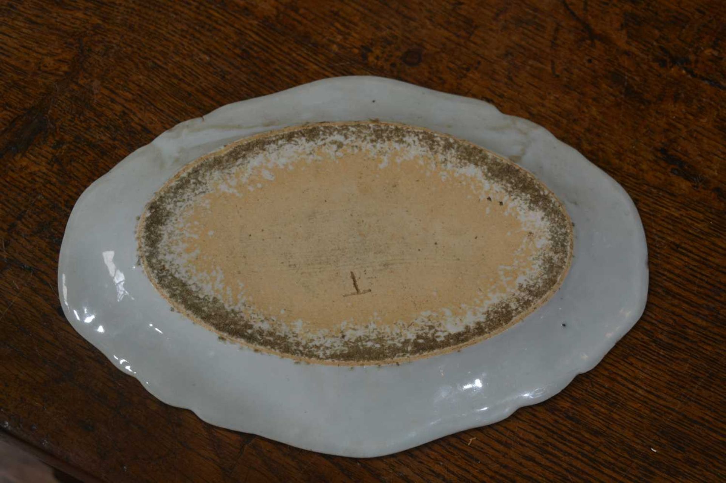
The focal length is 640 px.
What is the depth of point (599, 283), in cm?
30.0
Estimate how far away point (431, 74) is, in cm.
31.5
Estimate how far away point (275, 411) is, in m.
0.30
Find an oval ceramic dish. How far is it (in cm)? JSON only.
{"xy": [354, 390], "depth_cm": 29.7}
